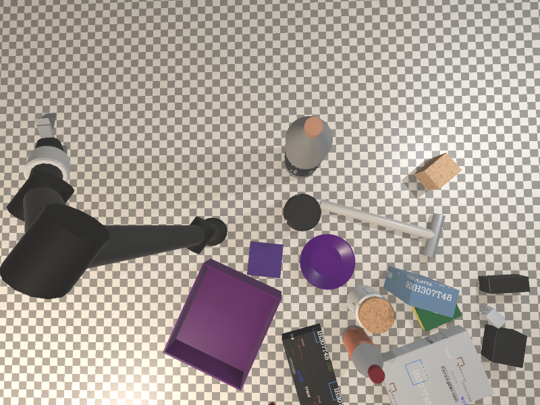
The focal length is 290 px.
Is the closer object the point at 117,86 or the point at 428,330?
the point at 428,330

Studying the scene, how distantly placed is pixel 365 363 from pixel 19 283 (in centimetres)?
60.2

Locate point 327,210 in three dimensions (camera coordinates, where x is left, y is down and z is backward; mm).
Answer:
(-147, 20, -750)

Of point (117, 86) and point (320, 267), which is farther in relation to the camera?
point (117, 86)

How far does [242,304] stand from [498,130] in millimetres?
808

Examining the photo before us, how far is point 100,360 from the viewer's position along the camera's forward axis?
0.771m

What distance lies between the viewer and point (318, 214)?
65.8cm

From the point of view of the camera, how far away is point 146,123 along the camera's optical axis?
798 mm

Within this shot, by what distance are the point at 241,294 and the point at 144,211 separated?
1.126ft

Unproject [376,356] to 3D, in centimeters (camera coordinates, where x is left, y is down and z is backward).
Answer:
(-22.3, 32.1, -60.6)

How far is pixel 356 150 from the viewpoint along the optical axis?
772 millimetres

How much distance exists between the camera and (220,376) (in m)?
0.692

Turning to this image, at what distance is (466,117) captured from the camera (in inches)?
30.13

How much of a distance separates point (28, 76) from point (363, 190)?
0.983 metres

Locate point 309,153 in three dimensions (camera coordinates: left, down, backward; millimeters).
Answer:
(-71, -88, -521)

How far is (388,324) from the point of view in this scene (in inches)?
25.04

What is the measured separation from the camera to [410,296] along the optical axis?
605 millimetres

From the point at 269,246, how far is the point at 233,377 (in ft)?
1.081

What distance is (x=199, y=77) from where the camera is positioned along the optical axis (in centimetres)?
79.9

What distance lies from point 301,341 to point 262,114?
59.3 centimetres
